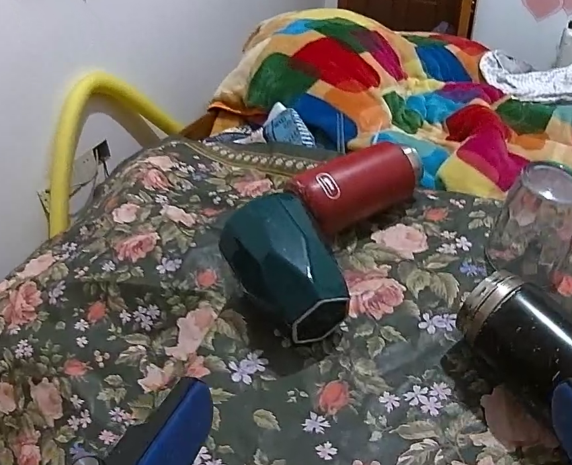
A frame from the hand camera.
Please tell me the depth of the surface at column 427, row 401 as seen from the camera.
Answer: 22.0 centimetres.
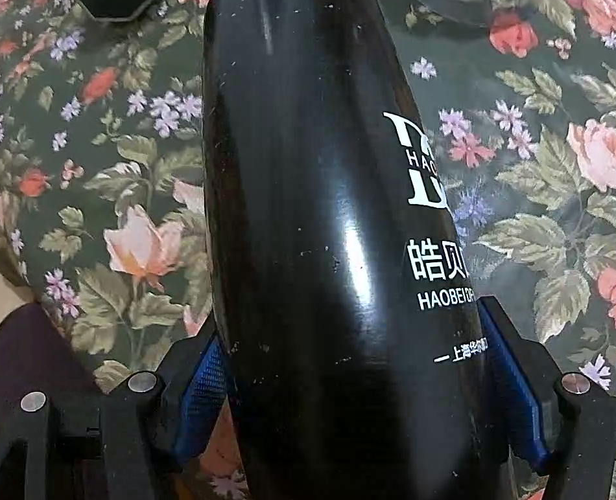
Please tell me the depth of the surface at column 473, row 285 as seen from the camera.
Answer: 12.7 centimetres.
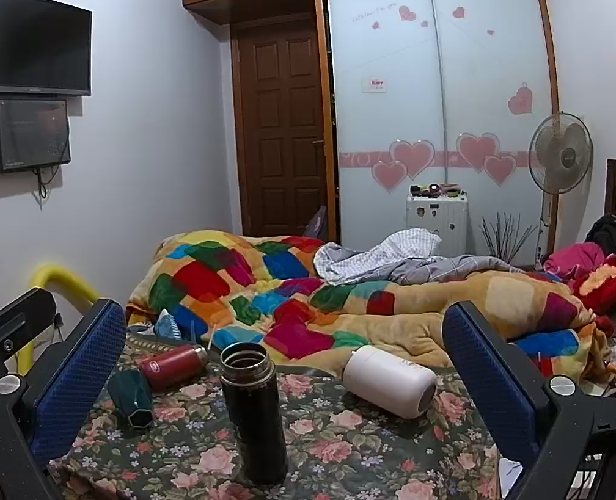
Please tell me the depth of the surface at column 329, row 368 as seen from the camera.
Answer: 80.6 centimetres.
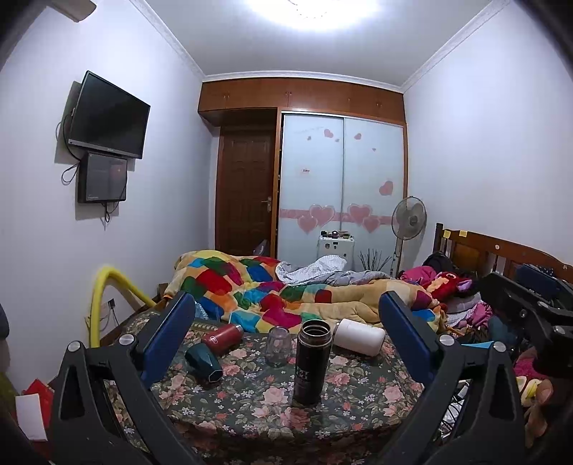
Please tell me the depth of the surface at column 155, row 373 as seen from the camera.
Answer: 6.5 centimetres.
